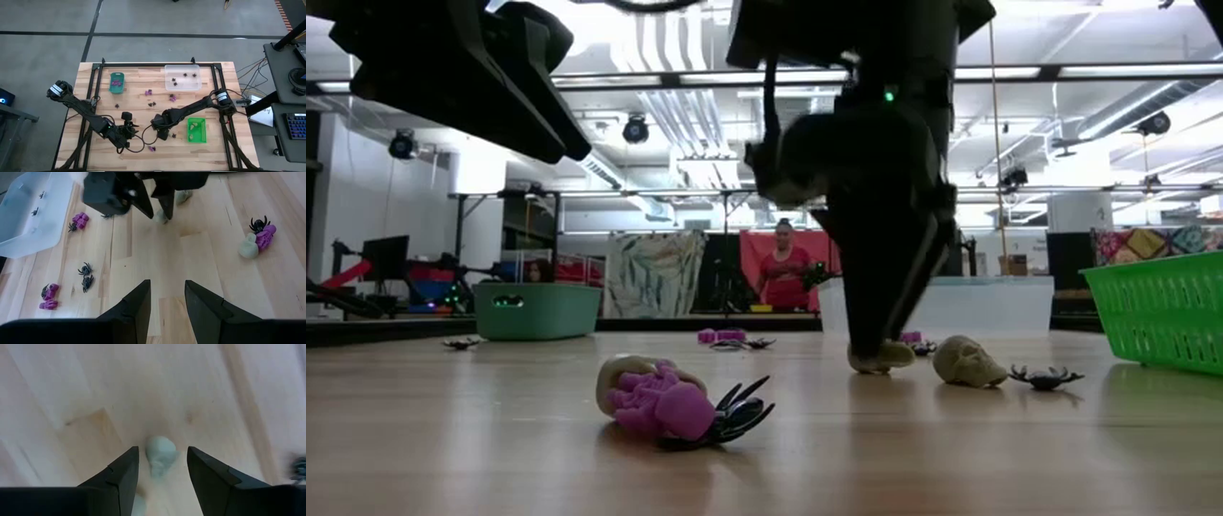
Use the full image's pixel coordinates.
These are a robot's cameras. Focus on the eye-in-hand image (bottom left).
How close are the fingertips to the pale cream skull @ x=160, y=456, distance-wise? Distance is 0.3 inches.
